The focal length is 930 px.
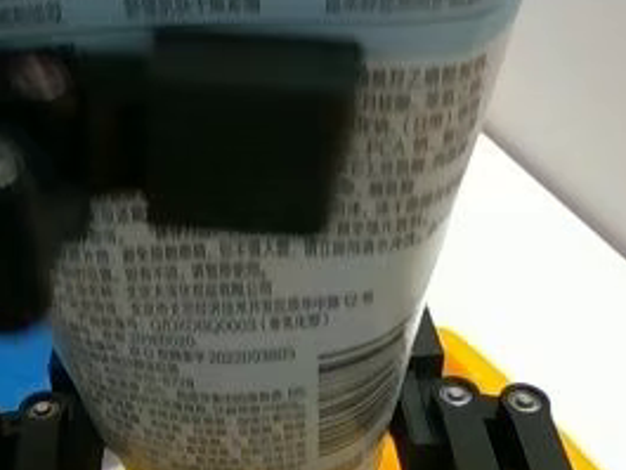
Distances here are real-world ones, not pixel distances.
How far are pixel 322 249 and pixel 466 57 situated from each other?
28mm

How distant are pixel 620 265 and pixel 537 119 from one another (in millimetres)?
102

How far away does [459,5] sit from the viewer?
0.08m

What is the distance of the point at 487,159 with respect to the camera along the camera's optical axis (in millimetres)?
573

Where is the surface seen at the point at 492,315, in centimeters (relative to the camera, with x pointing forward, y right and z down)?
(48.6, 9.0, 4.0)

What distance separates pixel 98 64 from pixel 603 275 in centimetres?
47.4

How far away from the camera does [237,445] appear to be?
0.456ft

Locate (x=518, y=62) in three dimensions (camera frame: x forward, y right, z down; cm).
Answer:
(57.0, 12.2, -10.4)

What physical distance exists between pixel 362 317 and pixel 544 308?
394 mm

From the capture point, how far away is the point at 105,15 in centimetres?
8.1

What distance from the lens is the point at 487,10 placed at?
86 millimetres

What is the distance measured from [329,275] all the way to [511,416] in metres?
0.06

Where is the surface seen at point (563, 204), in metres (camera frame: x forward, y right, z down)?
(0.575, 0.148, -0.019)

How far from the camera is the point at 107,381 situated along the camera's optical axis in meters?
0.13

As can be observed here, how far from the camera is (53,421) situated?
148 millimetres

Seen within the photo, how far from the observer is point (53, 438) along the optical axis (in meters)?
0.15

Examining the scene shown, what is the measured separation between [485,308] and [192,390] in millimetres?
375

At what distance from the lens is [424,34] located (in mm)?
86
